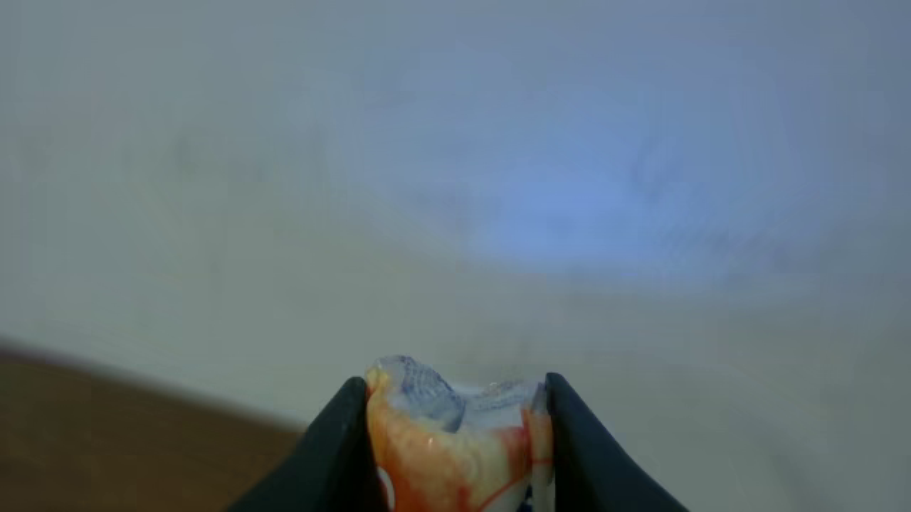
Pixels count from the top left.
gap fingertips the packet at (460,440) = 0.9 inches
